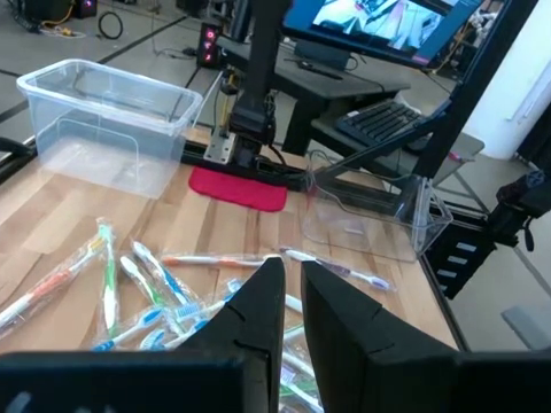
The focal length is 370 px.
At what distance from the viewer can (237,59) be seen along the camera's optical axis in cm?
107.3

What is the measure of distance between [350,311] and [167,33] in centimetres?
525.9

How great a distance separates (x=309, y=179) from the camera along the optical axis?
2.444 ft

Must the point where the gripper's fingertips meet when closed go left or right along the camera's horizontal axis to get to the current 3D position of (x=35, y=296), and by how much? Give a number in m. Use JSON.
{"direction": "left", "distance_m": 0.278}

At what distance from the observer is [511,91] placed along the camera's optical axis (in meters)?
3.689

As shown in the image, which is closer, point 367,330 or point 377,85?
point 367,330

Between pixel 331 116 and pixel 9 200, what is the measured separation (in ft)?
2.500

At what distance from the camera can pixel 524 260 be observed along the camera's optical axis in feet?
8.255

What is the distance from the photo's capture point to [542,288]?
229.8cm

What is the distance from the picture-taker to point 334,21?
993 millimetres

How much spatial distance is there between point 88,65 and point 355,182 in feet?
1.880

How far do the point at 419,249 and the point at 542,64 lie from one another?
385.3cm

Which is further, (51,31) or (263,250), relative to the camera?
(51,31)

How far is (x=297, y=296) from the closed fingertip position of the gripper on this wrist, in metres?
0.442

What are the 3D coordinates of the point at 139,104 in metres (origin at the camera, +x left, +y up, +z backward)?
(0.260, 0.194, -0.698)

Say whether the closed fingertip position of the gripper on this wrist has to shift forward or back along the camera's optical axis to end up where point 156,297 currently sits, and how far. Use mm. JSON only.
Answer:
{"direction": "forward", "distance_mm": 343}

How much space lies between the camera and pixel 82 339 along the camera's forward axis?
0.390 metres

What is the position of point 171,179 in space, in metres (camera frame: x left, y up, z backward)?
(0.195, 0.050, -0.689)

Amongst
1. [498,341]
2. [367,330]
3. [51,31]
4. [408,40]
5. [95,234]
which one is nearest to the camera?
[367,330]

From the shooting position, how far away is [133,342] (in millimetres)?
401

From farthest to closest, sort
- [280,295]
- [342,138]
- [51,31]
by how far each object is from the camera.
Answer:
[51,31], [342,138], [280,295]

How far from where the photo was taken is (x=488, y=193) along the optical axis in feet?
10.572

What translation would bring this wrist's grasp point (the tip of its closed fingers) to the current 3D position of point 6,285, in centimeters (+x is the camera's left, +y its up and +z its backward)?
(31.9, -7.2, -30.6)

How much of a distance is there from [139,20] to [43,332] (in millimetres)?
5254

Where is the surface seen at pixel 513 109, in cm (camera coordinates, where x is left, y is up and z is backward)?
(-235.2, 95.9, -375.6)

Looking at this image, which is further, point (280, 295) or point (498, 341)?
point (498, 341)

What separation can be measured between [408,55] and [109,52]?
136.63 inches
